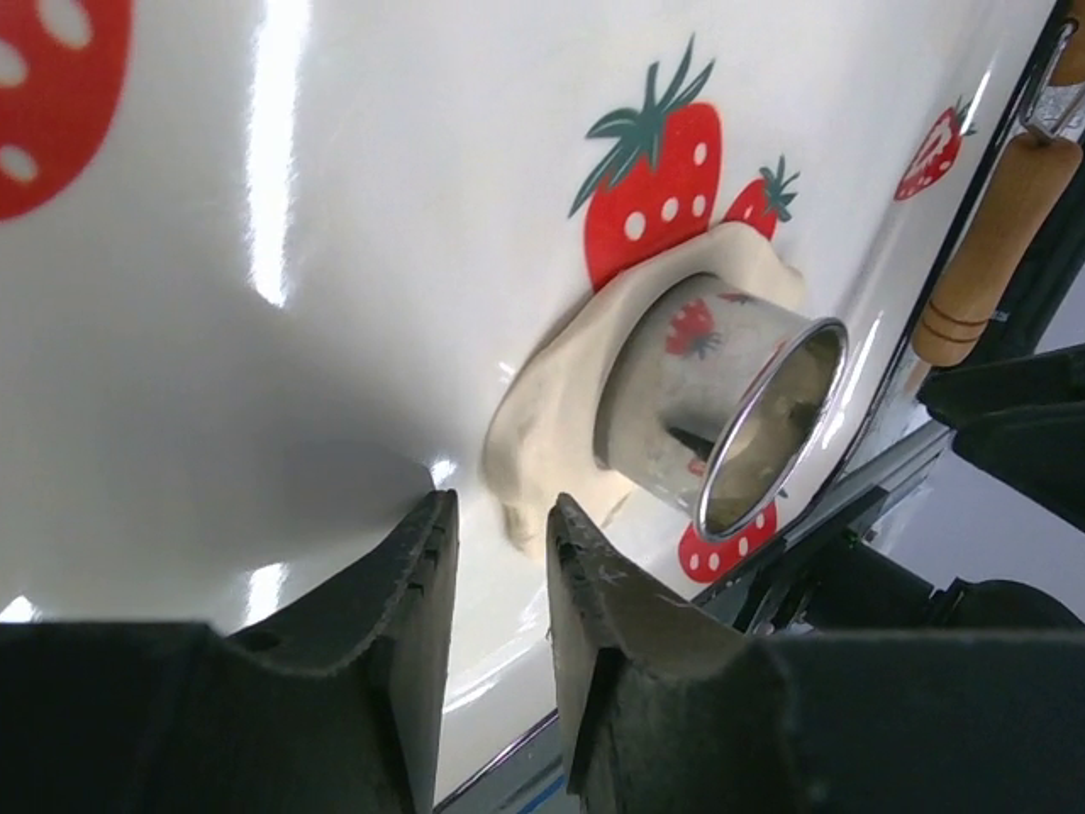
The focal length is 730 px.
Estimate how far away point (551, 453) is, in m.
0.165
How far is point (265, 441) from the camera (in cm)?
11.3
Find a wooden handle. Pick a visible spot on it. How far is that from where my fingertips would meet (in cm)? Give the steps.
Where the fingertips would meet: at (496, 506), depth: about 14.9 cm
Wooden handle: at (1034, 170), depth: about 31.6 cm
Ahead = object depth - fingertip depth = 31.6 - 14.9 = 16.7 cm
Right of the fingertips: about 23.4 cm
Down from the fingertips: about -12.6 cm
Straight-line distance = sqrt(ahead^2 + right^2 + down^2) = sqrt(16.7^2 + 23.4^2 + (-12.6)^2) = 31.4 cm
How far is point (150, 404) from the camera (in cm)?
9.7
